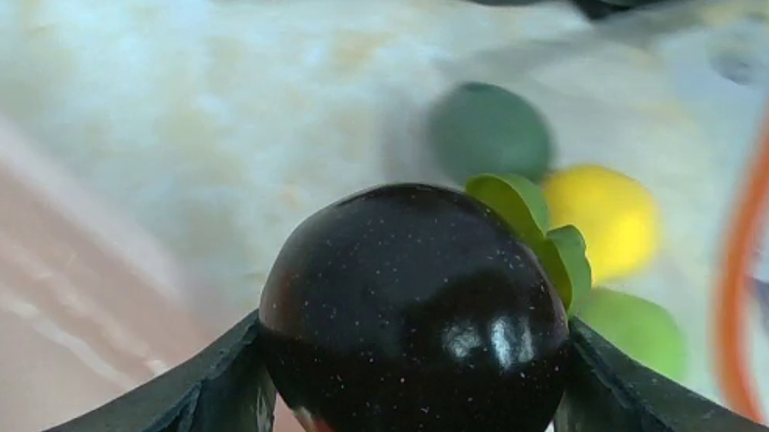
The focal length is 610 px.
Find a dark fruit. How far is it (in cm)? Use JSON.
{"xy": [415, 334], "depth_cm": 10.7}
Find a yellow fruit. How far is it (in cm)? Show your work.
Pixel: (588, 197)
Edge pixels: (570, 167), (642, 266)
Size in pixels = √((642 − 570)² + (266 − 167)²) = 122 px
Real size ≈ 6.8 cm
Distance from the camera = focal length × real size ÷ size in pixels = 610 × 6.8 ÷ 122 = 34.0 cm
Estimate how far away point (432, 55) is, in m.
0.47
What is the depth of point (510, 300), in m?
0.11
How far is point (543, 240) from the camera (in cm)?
30.4
